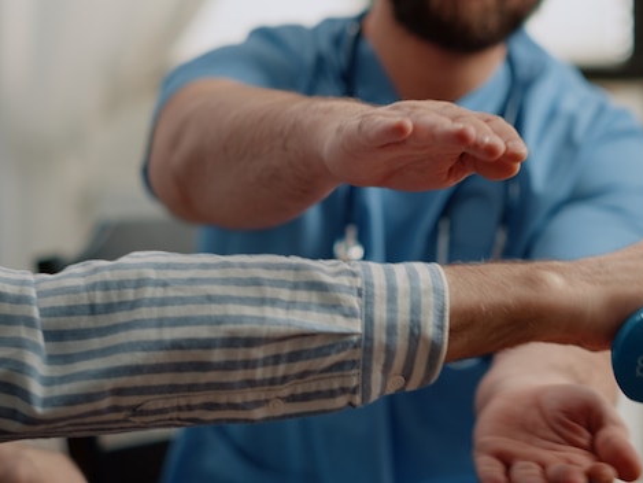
Query: Would you say the shirt cuff is wider than 4 cm? Reply YES or NO.
Result: YES.
Query: The shirt cuff is how far from the camera?
Result: Roughly 115.7 cm.
